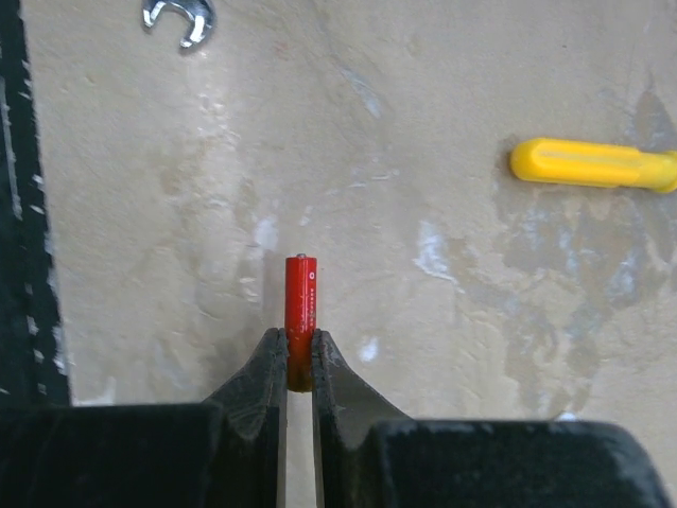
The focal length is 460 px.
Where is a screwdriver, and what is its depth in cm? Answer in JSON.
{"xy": [551, 160], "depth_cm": 18.6}
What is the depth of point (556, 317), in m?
0.205
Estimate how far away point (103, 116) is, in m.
0.158
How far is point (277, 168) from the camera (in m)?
0.173
